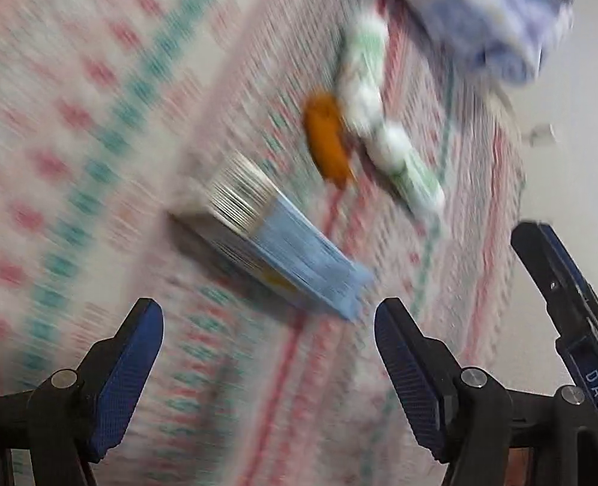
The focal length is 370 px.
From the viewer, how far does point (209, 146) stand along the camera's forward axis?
202 mm

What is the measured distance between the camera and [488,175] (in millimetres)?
485

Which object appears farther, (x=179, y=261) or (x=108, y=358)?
(x=179, y=261)

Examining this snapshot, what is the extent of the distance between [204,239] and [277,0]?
18.4 centimetres

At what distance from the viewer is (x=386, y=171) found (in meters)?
0.289

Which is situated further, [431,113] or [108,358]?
[431,113]

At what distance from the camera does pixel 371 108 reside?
0.249m

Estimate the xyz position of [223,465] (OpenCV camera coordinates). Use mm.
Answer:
(-48, 153, 214)

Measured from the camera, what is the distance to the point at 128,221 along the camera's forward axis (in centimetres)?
17.2

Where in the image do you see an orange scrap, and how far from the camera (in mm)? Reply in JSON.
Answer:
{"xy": [328, 140], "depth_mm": 247}

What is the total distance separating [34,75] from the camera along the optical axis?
13.2 cm

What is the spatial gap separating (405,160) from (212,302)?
0.600 feet

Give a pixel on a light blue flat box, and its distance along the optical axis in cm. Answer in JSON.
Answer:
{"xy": [283, 254], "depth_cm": 17.9}

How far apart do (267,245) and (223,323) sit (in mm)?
66

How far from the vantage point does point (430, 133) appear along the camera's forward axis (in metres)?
0.370

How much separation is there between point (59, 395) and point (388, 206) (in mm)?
290

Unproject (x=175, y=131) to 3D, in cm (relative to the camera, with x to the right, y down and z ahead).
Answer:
(-6.7, -6.1, 18.7)

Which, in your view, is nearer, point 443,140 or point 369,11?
point 369,11

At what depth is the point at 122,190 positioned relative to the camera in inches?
6.67
